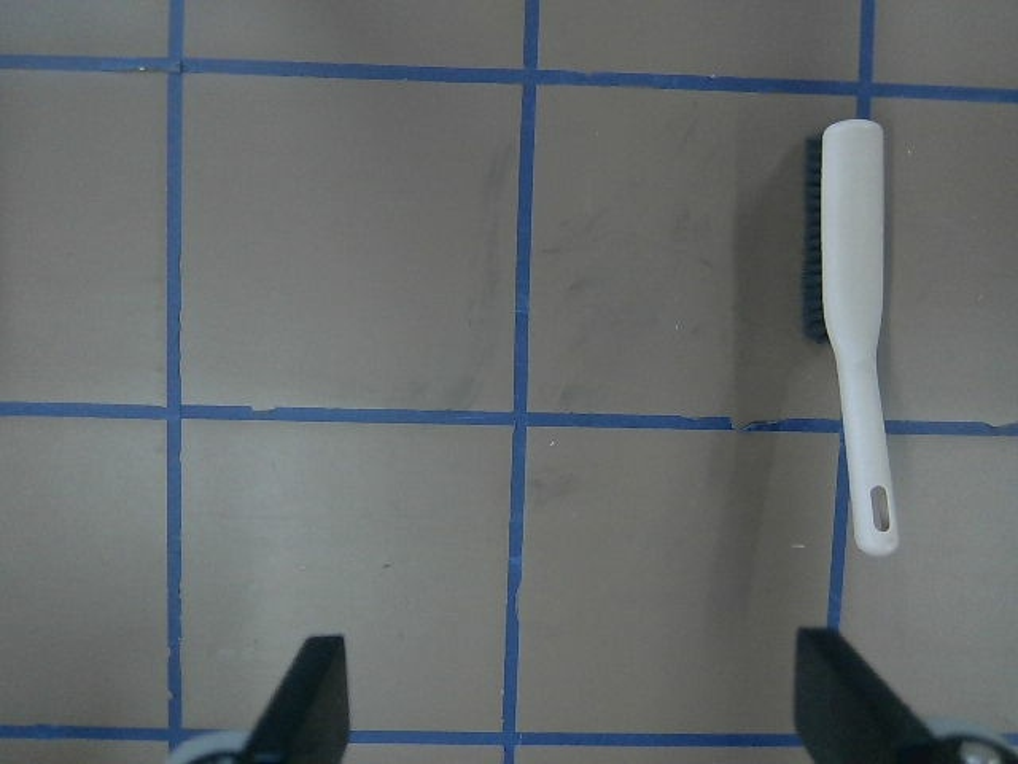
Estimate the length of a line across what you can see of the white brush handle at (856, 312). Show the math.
Real size ~ 27.9 cm
Edge pixels: (849, 121), (866, 551)
Size in pixels = sqrt((866 - 849)**2 + (551 - 121)**2) = 430 px
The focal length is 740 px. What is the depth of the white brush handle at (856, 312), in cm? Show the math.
Depth = focal length * real size / size in pixels = 740 * 27.9 / 430 = 48.0 cm
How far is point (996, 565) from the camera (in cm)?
55.0
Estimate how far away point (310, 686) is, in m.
0.123
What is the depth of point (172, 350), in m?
0.520
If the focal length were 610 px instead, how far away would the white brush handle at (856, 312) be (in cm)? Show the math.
Depth = focal length * real size / size in pixels = 610 * 27.9 / 430 = 39.6 cm
